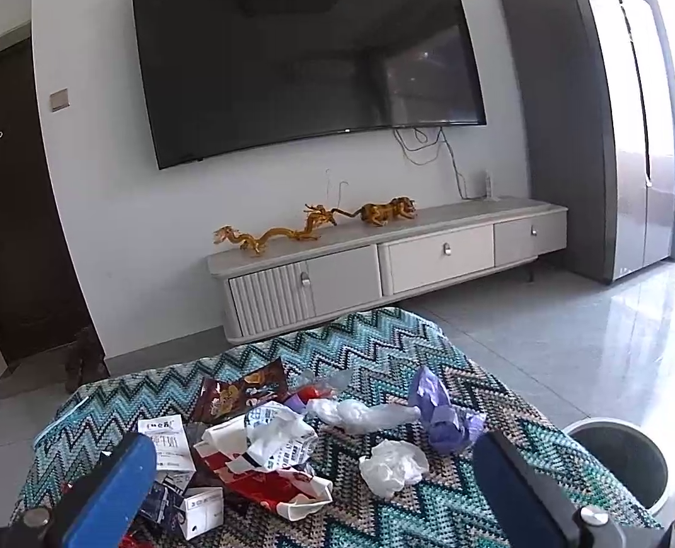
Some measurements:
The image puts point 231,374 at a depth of 0.53 meters.
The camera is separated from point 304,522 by 0.28 meters.
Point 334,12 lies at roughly 1.44 meters from the camera.
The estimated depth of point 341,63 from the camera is 1.52 meters.
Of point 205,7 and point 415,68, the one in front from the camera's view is point 205,7.
